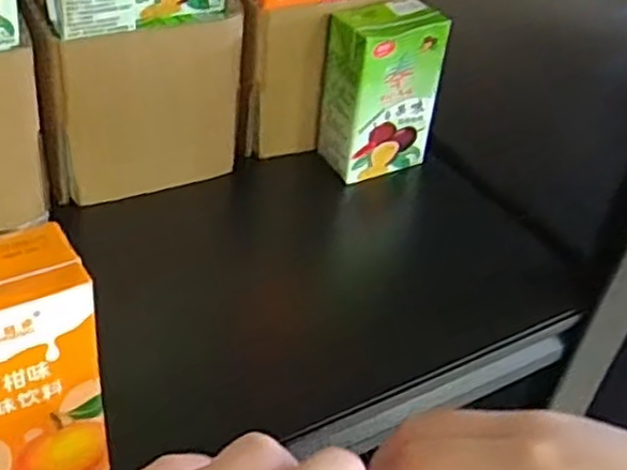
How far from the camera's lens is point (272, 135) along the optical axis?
0.52m

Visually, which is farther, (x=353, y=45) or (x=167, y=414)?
(x=167, y=414)

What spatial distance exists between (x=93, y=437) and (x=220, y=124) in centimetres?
24.0

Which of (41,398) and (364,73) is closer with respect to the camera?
(41,398)

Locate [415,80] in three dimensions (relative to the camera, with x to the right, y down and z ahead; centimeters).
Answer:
(6.6, -10.1, 48.8)

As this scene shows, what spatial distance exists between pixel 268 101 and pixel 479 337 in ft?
0.79

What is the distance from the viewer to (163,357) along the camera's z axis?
25.81 inches

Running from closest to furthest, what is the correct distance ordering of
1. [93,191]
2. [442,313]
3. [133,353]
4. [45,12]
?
1. [45,12]
2. [93,191]
3. [442,313]
4. [133,353]

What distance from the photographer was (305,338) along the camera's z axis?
2.079 feet

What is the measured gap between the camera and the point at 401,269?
582 millimetres

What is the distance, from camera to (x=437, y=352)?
59.4cm

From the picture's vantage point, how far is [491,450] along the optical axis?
0.23 metres

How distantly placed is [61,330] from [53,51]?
0.20 m

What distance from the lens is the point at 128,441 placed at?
0.67 m

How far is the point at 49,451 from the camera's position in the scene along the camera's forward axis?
0.28 meters

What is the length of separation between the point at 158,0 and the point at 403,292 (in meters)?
0.29

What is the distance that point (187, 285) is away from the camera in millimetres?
634

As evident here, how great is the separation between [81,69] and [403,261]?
28.6 centimetres

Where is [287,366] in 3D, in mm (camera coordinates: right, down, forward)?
(-23, 114, 644)

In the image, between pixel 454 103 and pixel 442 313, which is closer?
pixel 442 313

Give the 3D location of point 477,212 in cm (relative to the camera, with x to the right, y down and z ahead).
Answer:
(11.6, -1.6, 53.8)

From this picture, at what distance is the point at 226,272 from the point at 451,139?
755 mm

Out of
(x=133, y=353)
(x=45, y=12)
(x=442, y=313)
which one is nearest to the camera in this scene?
(x=45, y=12)
